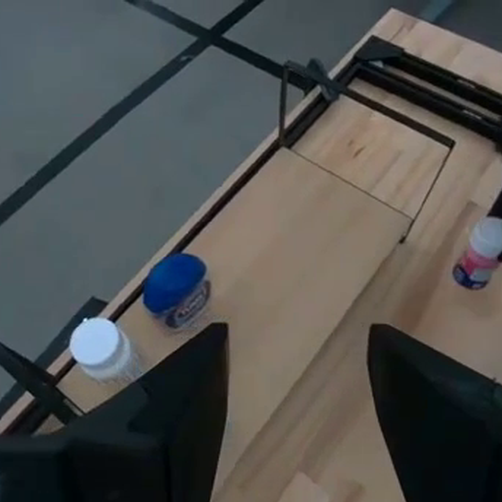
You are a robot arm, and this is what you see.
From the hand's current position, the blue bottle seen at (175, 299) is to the left.
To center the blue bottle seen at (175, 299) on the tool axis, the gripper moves 9 cm left and 13 cm down.
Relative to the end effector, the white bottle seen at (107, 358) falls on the left.
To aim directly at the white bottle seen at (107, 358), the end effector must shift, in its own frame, down.
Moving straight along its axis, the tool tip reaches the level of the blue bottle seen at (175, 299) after 31 cm.
